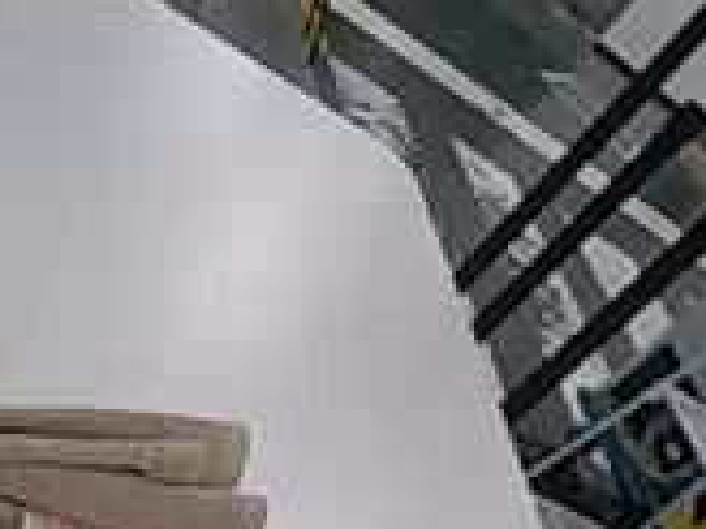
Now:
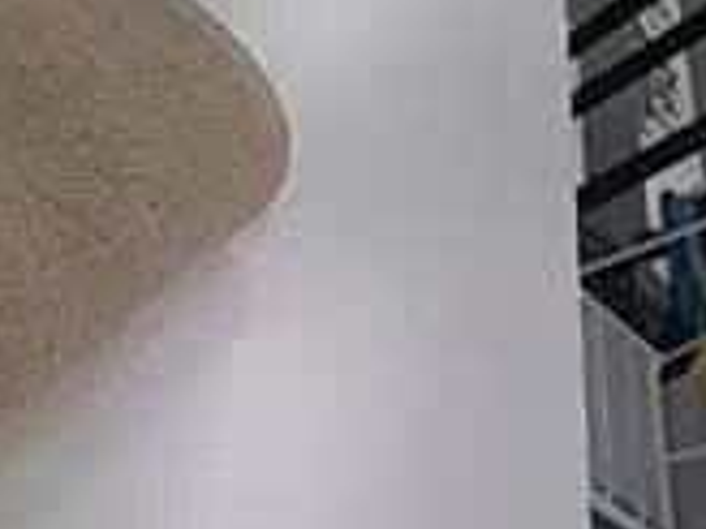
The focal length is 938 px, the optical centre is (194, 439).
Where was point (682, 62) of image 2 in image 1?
[558, 278]
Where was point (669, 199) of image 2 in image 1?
[586, 396]
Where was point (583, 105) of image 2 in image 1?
[483, 331]
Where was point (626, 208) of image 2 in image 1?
[550, 412]
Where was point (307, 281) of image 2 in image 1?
out of view
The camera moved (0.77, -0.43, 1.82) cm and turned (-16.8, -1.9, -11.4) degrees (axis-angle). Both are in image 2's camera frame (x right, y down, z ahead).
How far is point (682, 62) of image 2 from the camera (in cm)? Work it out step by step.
Same point in image 1: (558, 278)
Lens distortion: small
Without the rotation = (558, 278) rotated by (16.8, 1.9, 11.4) degrees = (685, 59)
Shift in x = 685 − 682 = 3 px, too small to triangulate
Depth by eye ≈ 350.8 cm
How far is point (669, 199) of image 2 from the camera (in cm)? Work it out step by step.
Same point in image 1: (586, 396)
Lens distortion: small
Without the rotation = (586, 396) rotated by (16.8, 1.9, 11.4) degrees = (671, 197)
Shift in x = 671 − 669 = 2 px, too small to triangulate
Depth by eye ≈ 256.8 cm
